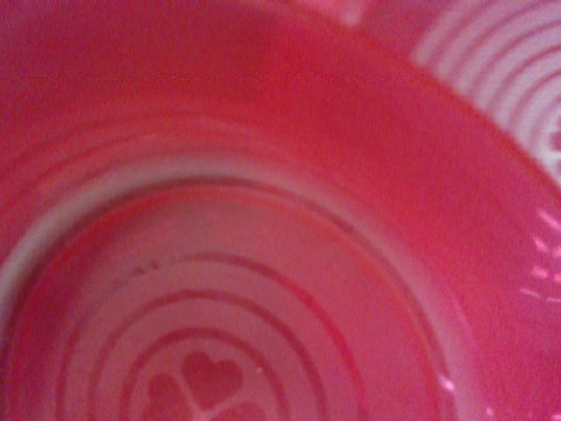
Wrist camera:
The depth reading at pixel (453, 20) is fifteen centimetres.
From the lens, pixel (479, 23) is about fifteen centimetres away.
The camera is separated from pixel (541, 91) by fifteen centimetres.
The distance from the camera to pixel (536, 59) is fifteen centimetres.
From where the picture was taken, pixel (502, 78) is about fifteen centimetres away.
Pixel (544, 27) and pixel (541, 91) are two centimetres apart.
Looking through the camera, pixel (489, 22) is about fifteen centimetres away.
